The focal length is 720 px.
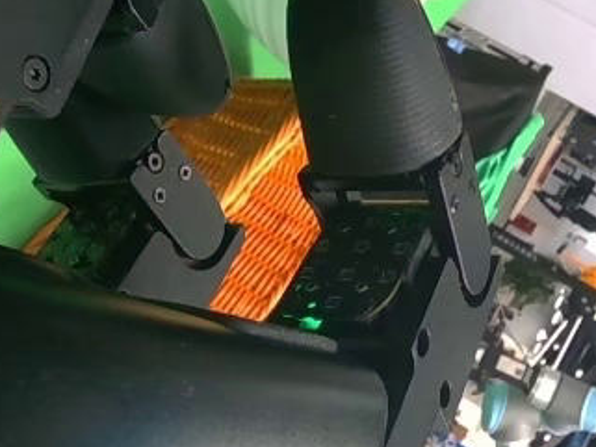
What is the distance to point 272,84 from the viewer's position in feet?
1.52

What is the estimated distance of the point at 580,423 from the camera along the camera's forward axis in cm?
117.8

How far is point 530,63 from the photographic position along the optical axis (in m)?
1.26

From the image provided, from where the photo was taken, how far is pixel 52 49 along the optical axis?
0.245 ft

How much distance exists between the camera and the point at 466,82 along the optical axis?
1253 millimetres

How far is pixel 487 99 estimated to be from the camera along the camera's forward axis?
4.062 feet

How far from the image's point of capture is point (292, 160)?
0.62 metres

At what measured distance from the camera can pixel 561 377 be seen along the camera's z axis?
120.9 cm

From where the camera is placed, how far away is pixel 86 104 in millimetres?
109
